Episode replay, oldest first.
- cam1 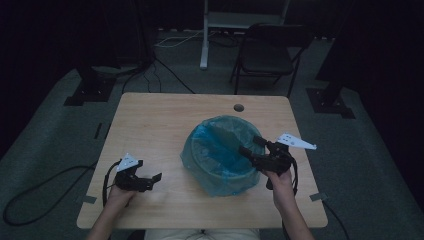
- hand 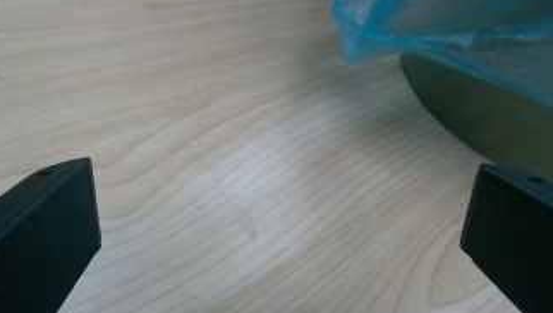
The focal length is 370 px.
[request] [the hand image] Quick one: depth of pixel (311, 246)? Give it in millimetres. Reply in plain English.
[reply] I'd estimate 152 millimeters.
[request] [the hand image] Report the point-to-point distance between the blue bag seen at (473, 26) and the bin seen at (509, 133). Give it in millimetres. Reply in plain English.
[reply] 73 millimeters or so.
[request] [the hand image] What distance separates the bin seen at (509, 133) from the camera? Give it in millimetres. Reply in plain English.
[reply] Roughly 199 millimeters from the viewpoint.
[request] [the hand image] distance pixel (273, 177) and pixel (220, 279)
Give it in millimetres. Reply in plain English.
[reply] About 54 millimeters.
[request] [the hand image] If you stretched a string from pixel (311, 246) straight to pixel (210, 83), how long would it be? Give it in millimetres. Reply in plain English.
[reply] They're about 103 millimeters apart.
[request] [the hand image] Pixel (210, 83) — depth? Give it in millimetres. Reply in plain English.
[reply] Pixel (210, 83) sits about 200 millimeters away.
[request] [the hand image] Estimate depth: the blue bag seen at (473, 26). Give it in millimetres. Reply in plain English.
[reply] Maybe 153 millimeters.
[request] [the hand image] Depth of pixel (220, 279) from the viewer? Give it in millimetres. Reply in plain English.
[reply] It's about 134 millimeters away.
